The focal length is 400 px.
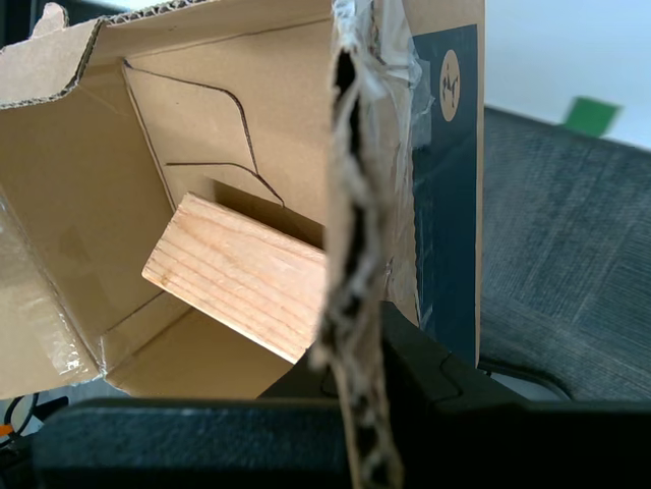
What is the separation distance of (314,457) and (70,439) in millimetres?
22

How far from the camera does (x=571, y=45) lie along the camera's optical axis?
21.6 cm

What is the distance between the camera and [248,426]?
34mm

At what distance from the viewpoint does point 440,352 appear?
0.074 metres

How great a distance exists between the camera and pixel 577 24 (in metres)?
0.207

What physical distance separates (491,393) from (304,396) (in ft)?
0.092

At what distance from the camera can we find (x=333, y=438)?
0.035 meters

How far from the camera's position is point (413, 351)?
0.243 feet

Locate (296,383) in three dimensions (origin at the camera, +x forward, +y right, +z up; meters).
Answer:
(0.062, -0.006, -0.022)

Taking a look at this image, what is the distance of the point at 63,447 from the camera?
1.38 inches

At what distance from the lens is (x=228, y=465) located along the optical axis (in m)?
0.036

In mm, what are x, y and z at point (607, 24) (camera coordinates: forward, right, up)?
(199, 139, 112)

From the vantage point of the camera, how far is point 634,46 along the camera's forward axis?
19.8cm

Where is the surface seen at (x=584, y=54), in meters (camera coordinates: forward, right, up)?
(0.216, 0.138, 0.105)

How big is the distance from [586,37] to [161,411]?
0.260 m
